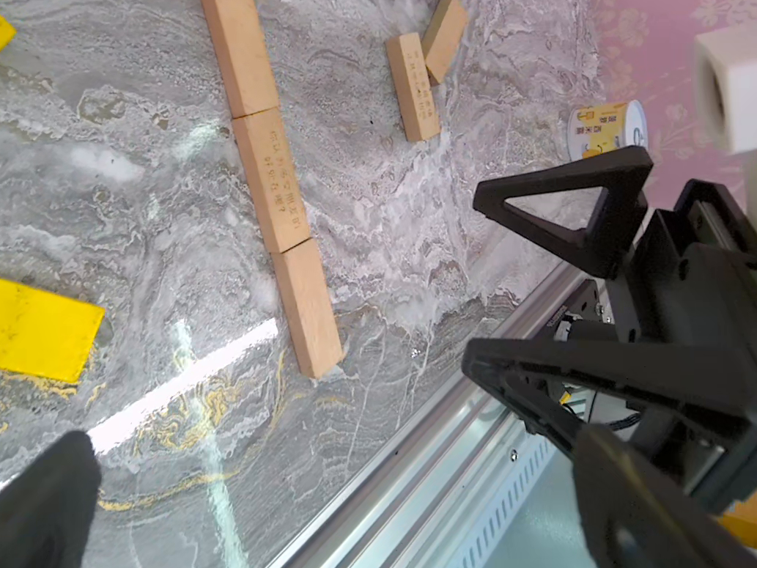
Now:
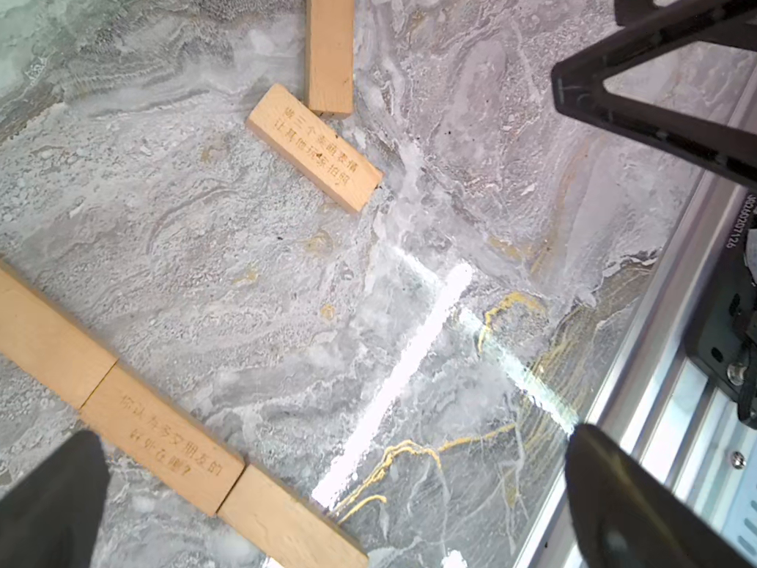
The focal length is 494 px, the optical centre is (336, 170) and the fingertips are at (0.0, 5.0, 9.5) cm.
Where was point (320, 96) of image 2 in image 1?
[431, 62]
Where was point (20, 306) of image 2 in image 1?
[248, 21]
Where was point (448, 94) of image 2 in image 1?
[471, 122]
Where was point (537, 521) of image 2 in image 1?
[414, 417]
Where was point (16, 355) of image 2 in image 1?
[231, 48]
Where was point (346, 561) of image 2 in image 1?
[332, 348]
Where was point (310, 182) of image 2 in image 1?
[397, 104]
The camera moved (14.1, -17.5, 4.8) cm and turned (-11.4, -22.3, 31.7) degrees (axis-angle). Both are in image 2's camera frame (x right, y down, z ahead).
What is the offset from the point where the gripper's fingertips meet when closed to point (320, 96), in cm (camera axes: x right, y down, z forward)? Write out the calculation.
Match in image 1: (431, 62)
Lens distortion: small
Corrected for the turn = (431, 62) rotated by (11.4, 22.3, -31.7) degrees = (540, -170)
Shift in y = -170 − 96 = -266 px
Pixels from centre = -170 − 170 = -340 px
Depth = (focal length × move down − pixels from centre × move ahead) / shift = (494 × (-17.5) − (-340) × 4.8) / (-266) = (-8645 − (-1632)) / (-266) = -7013 / (-266) = 26.4 cm
Right of the camera ≈ -0.8 cm
Down from the camera ≈ -3.7 cm
Offset = (right, down, depth) − fingertips = (-0.8, -3.7, 26.4) − (0.0, 5.0, 9.5) = (-0.8, -8.7, 16.9) cm
If I closed now, would that point be between the fingertips? no
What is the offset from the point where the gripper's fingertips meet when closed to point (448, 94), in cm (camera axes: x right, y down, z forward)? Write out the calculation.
Match in image 1: (471, 122)
Lens distortion: small
Corrected for the turn = (471, 122) rotated by (11.4, 22.3, -31.7) degrees = (627, -141)
Shift in y = -141 − 94 = -235 px
Pixels from centre = -141 − 170 = -311 px
Depth = (focal length × move down − pixels from centre × move ahead) / shift = (494 × (-17.5) − (-311) × 4.8) / (-235) = (-8645 − (-1492.8)) / (-235) = -7152.2 / (-235) = 30.4 cm
Right of the camera ≈ 6.9 cm
Down from the camera ≈ -4.4 cm
Offset = (right, down, depth) − fingertips = (6.9, -4.4, 30.4) − (0.0, 5.0, 9.5) = (6.9, -9.4, 20.9) cm
If I closed now, would that point be between the fingertips? no
